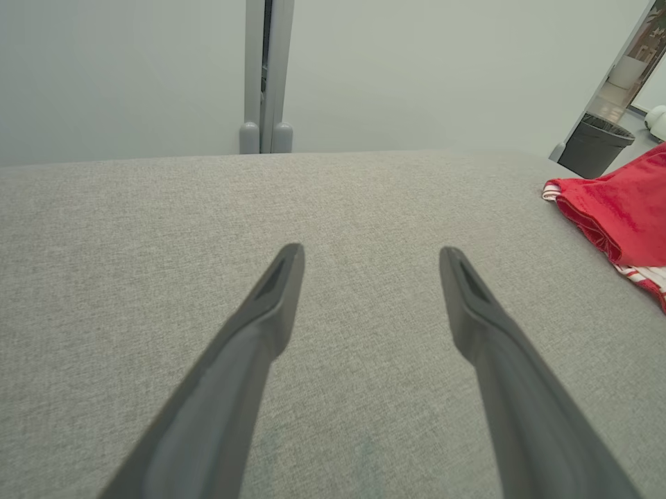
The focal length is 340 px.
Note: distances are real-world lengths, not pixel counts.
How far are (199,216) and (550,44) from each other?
1007 mm

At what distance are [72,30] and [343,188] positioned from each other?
19.62 inches

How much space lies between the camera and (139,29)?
1.726 ft

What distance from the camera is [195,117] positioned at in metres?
0.655

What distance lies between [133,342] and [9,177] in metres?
0.214

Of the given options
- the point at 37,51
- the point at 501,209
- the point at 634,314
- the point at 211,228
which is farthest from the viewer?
the point at 37,51

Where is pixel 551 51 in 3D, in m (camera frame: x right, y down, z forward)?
(0.585, -0.533, 0.827)

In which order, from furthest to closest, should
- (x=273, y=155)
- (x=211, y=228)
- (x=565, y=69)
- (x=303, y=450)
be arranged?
1. (x=565, y=69)
2. (x=273, y=155)
3. (x=211, y=228)
4. (x=303, y=450)

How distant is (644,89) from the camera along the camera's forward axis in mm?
2820

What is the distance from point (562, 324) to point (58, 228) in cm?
37.3

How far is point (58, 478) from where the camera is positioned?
5.51 inches

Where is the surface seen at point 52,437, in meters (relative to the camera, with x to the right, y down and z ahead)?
(-0.120, 0.081, 0.150)

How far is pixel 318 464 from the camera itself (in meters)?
0.160

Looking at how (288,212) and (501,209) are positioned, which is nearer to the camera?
(288,212)

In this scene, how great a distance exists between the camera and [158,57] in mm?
563

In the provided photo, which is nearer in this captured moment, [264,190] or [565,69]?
[264,190]

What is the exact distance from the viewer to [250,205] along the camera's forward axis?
0.289 metres

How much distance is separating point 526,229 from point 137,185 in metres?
0.376

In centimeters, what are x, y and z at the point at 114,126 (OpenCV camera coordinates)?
(-38.4, -21.8, 60.9)

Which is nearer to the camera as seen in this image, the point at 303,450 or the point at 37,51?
the point at 303,450

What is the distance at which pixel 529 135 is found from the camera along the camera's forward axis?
1019 mm

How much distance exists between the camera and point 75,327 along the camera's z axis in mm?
186

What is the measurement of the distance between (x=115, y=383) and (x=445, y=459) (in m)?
0.168
